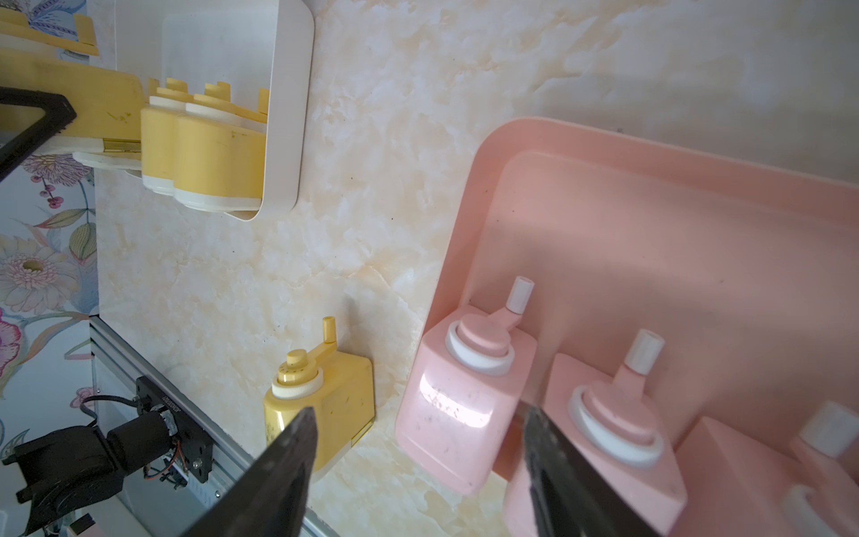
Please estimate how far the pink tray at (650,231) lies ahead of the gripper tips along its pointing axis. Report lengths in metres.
0.091

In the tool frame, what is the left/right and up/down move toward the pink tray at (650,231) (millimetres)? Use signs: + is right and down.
125, -26

